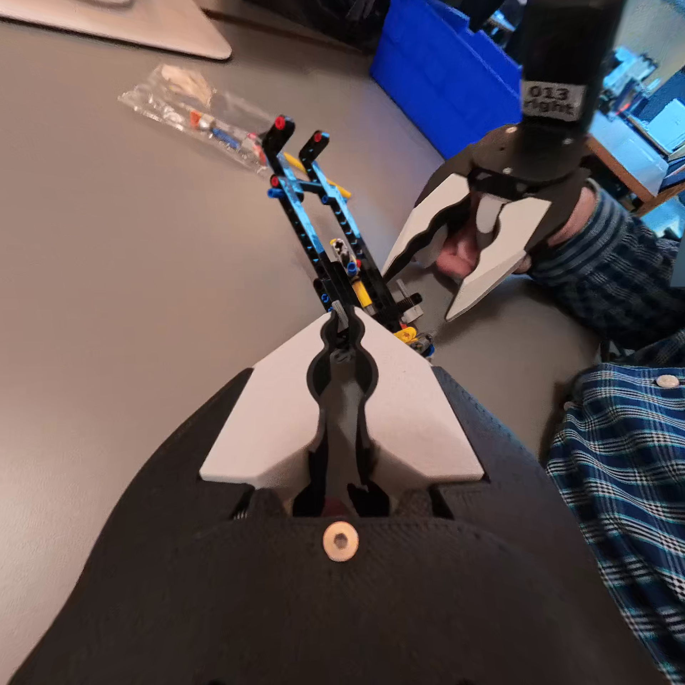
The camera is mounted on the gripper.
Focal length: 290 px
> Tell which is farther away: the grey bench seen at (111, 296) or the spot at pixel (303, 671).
The grey bench seen at (111, 296) is further away.
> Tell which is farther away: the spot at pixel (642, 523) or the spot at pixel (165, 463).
The spot at pixel (642, 523) is further away.
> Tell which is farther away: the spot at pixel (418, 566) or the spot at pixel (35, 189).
The spot at pixel (35, 189) is further away.
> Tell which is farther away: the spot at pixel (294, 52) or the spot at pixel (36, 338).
The spot at pixel (294, 52) is further away.
